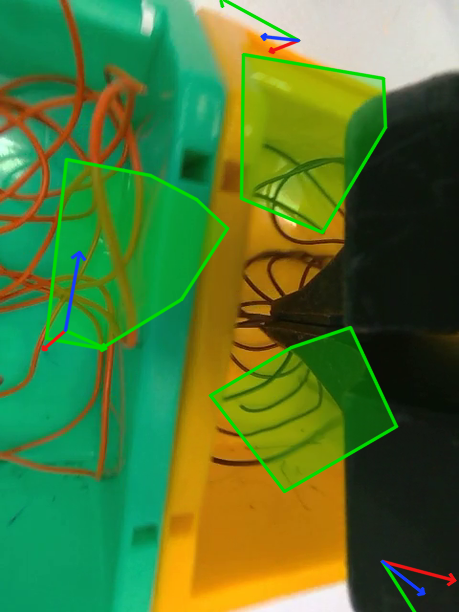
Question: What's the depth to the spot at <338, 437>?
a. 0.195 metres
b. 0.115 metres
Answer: a

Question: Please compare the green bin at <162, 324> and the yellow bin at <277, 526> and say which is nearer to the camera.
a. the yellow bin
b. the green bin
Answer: b

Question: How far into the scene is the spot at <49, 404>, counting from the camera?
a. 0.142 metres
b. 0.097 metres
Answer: a

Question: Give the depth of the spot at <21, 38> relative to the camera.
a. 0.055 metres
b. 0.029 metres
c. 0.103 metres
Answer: c

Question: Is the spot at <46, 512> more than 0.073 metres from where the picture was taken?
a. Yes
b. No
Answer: a

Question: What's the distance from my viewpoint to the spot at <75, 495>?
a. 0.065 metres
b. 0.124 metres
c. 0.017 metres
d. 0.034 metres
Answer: b

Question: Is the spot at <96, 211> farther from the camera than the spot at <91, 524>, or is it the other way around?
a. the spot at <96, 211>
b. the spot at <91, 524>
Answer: a

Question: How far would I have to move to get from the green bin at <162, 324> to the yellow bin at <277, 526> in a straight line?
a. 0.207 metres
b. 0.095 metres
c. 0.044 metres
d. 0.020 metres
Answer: b

